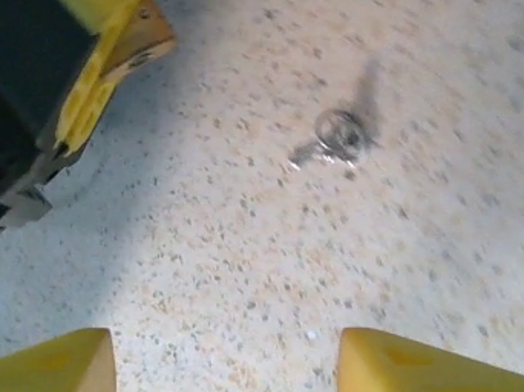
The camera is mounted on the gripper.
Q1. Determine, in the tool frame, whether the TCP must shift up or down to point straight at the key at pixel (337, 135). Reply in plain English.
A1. For pointing at the key at pixel (337, 135), the required vertical shift in the end effector's frame is down.

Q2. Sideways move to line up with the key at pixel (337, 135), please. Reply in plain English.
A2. Compared with the fingertips, the key at pixel (337, 135) sits off to the side by 1.7 in right.

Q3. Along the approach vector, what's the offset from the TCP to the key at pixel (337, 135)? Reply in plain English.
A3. Only counting the approach direction, the key at pixel (337, 135) is forward of the fingertip plane by 5.2 in.

